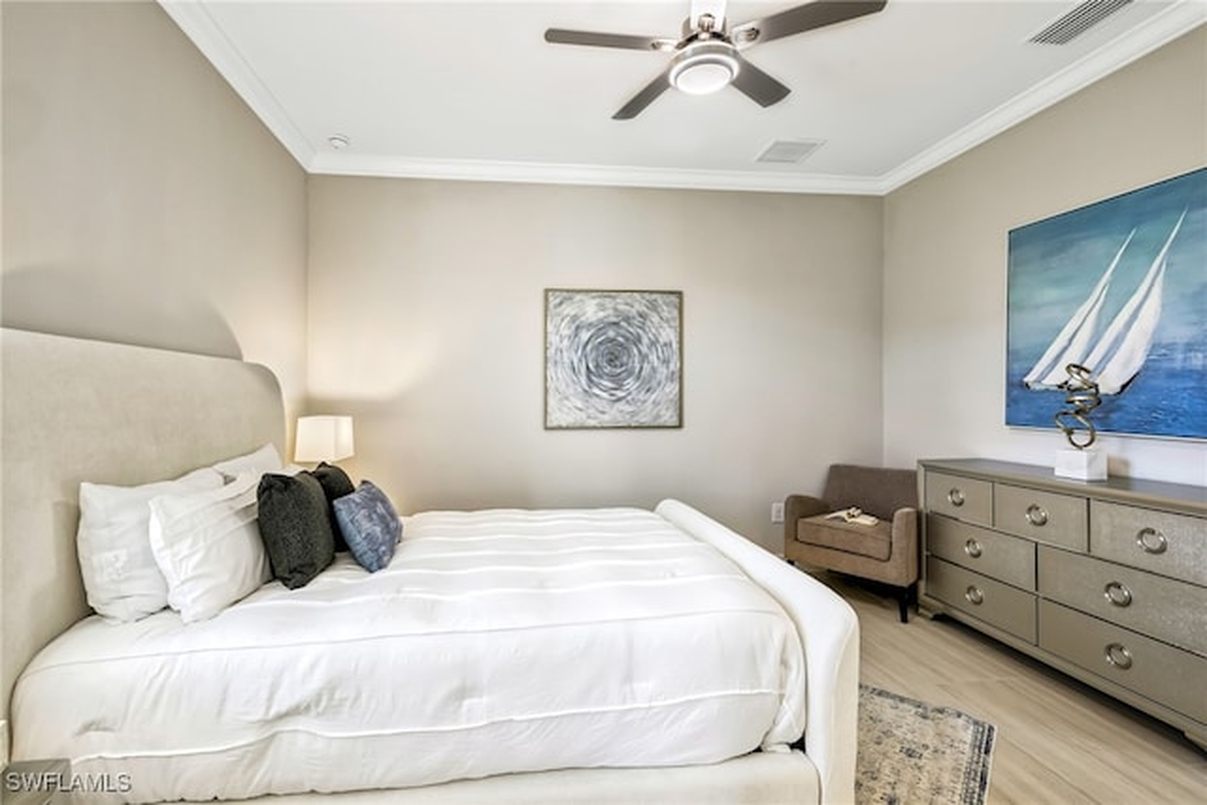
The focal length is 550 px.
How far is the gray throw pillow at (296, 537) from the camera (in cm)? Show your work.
Endpoints: (275, 473), (298, 589)
Actual span ≈ 36.5 cm
Apparent span = sqrt((298 - 275)^2 + (589 - 473)^2) = 118 px
Distance from the camera = focal length * actual span / apparent span = 550 * 36.5 / 118 = 170.1 cm
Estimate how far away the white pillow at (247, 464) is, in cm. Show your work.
Endpoints: (222, 476), (281, 455)
Actual span ≈ 24.9 cm
Apparent span = sqrt((281 - 222)^2 + (476 - 455)^2) = 63 px
Distance from the camera = focal length * actual span / apparent span = 550 * 24.9 / 63 = 217.4 cm
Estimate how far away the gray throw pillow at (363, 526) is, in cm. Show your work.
Endpoints: (343, 495), (387, 567)
Actual span ≈ 29.3 cm
Apparent span = sqrt((387 - 343)^2 + (567 - 495)^2) = 84 px
Distance from the camera = focal length * actual span / apparent span = 550 * 29.3 / 84 = 191.8 cm
